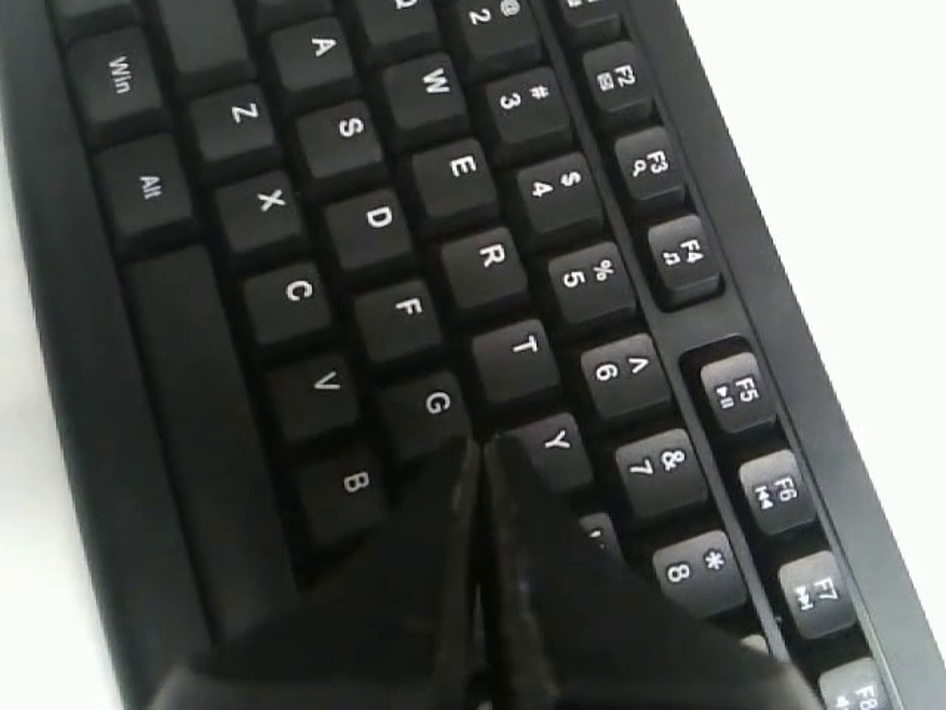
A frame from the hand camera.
gripper-frame in-plane end effector move to the keyboard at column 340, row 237:
Left 3cm / up 4cm
end-effector offset to the key at column 698, row 570:
Right 4cm / down 1cm / forward 1cm
end effector approach offset of the keyboard:
4cm
